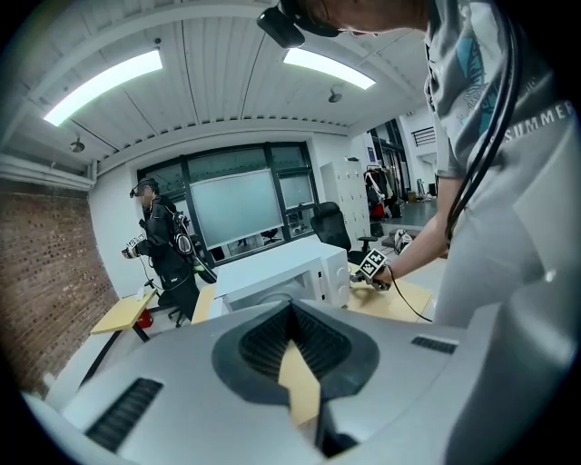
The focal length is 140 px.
How far away from the viewer does the spot at pixel (397, 212) sit? No need to be exact. Answer: 3.2 metres
how far away is the microwave at (281, 277) from the spot at pixel (369, 213)
No need to be exact. Answer: 3.4 metres
Measure how far the spot at pixel (397, 212) and the spot at pixel (276, 132) are from each other. No need to be exact. Answer: 3.7 metres
